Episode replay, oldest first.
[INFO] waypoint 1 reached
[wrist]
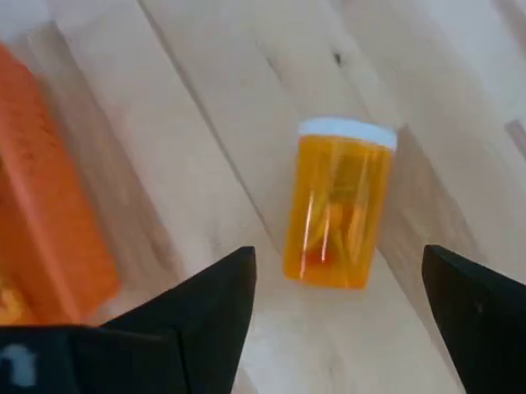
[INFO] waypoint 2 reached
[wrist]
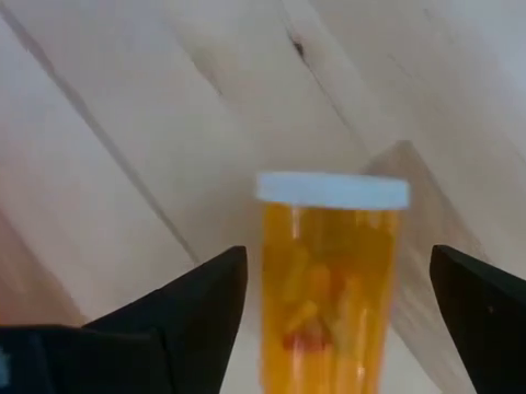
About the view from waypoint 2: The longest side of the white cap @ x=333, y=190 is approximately 2 in.
